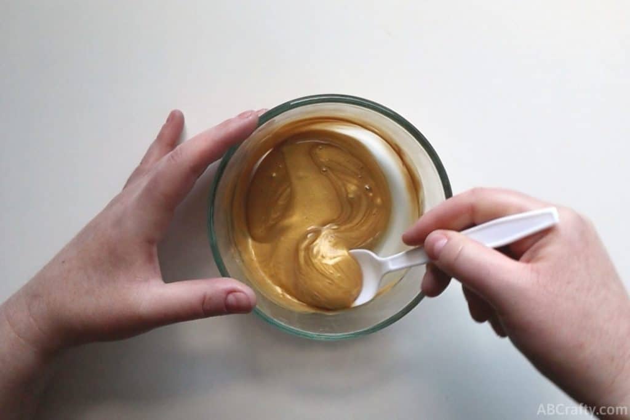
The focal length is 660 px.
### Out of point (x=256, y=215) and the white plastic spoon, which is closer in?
white plastic spoon

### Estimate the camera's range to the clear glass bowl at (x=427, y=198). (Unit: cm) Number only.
44.5

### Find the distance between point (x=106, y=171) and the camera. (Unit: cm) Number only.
46.4

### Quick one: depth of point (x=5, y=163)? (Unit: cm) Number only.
47.0

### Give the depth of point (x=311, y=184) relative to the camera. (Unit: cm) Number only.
46.7

